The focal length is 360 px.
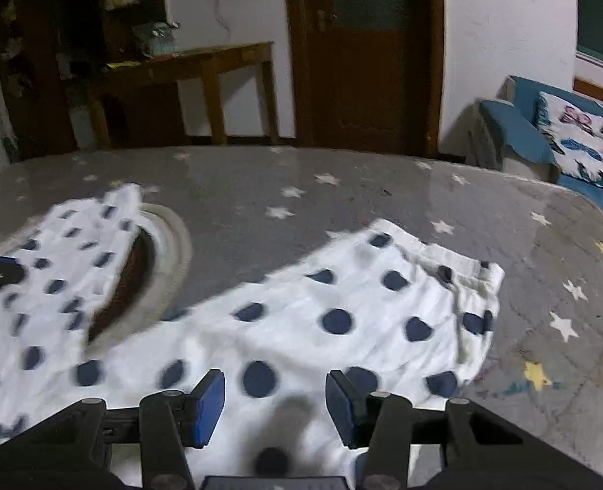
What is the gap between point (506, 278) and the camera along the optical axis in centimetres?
25.9

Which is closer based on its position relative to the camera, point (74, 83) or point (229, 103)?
point (229, 103)

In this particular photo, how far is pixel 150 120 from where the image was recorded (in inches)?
97.23

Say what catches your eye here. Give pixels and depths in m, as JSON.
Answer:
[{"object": "pants", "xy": [353, 323], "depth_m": 0.212}]

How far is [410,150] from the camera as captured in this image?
2.284 metres

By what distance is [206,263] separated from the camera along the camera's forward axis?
0.289 metres

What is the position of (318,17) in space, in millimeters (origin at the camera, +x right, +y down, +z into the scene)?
(134, -1447, 1963)

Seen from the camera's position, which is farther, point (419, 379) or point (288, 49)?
point (288, 49)

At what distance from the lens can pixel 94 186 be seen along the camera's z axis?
45.5cm

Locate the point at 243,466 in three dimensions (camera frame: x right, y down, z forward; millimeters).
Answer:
(-26, 101, 142)

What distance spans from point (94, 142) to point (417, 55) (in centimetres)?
319.9

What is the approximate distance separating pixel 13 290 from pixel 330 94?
2265 mm

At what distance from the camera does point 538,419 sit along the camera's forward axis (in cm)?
15.5

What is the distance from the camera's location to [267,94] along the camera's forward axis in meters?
2.132

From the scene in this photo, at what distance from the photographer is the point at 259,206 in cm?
36.3

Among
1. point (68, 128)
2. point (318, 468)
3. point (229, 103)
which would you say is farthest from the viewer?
point (68, 128)

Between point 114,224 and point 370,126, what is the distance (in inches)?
85.44

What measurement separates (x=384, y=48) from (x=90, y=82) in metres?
1.680
